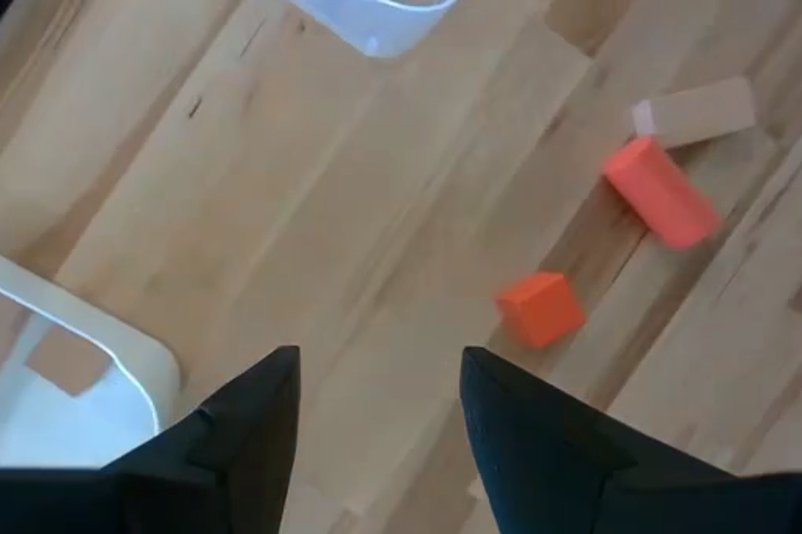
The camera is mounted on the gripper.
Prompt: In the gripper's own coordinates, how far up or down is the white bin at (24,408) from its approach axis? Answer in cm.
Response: 10.3 centimeters down

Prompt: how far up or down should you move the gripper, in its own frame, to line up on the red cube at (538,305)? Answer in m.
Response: 0.046 meters down

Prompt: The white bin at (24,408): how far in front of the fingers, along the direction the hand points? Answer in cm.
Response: Approx. 13.9 centimeters

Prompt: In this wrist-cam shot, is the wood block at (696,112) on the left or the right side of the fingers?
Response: Right

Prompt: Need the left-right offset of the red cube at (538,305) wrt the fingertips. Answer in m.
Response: 0.093 meters to the right

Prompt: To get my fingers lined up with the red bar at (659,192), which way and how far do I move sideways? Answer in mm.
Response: 161 millimeters to the right

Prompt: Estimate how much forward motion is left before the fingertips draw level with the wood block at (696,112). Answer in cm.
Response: Approx. 20.0 centimeters

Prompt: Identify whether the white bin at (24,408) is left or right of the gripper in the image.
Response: Left

